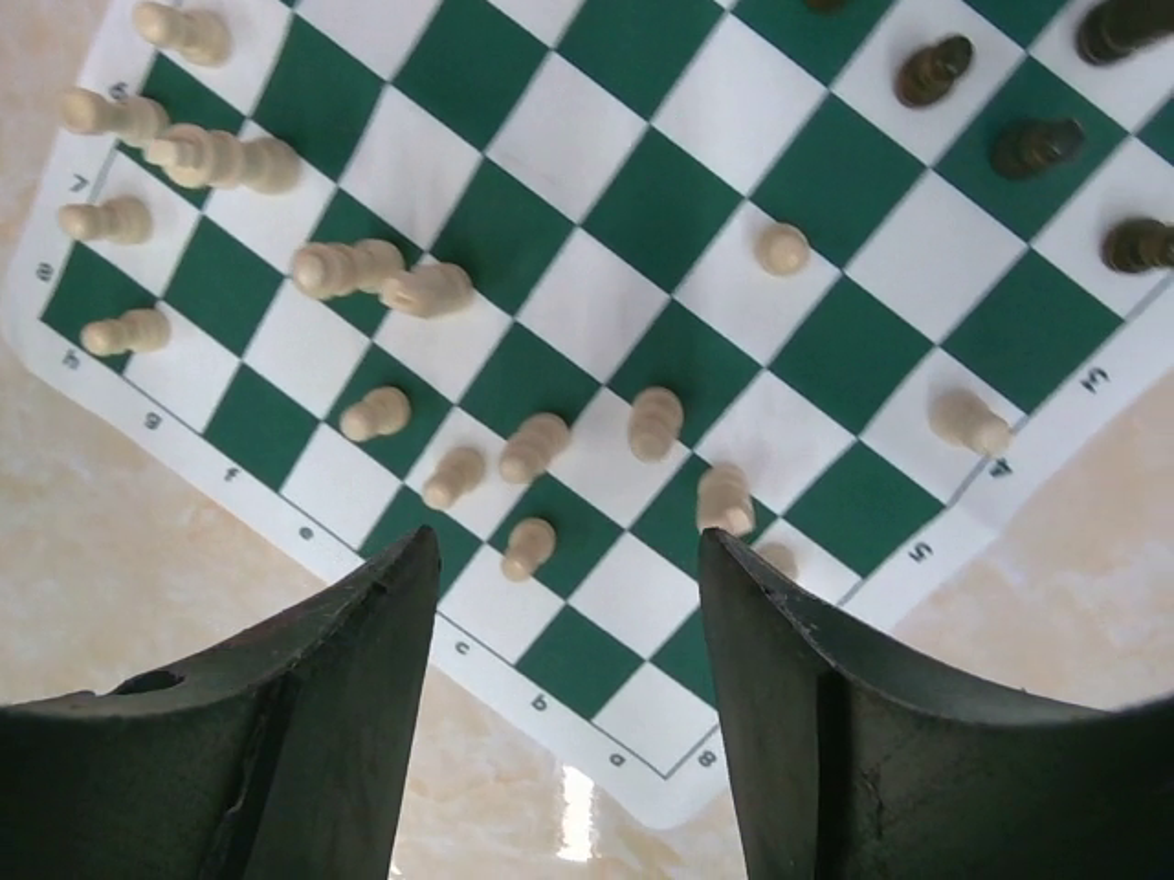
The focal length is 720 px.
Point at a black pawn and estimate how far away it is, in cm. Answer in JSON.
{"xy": [1037, 145], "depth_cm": 18.1}
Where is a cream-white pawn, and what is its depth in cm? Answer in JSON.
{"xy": [136, 120], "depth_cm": 23.1}
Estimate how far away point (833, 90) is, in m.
0.206
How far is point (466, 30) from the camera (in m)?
0.218
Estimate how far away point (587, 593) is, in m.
0.264
